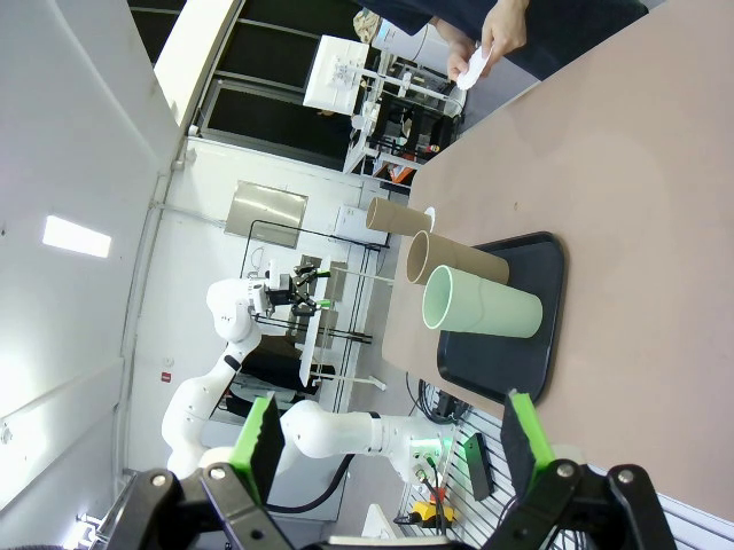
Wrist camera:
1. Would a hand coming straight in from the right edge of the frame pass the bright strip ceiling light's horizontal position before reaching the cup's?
No
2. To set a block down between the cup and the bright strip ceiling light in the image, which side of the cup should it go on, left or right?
Left
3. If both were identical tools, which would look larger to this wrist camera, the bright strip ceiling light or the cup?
The cup
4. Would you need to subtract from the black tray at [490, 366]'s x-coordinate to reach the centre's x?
Yes
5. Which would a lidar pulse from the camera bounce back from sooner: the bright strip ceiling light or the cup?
The cup
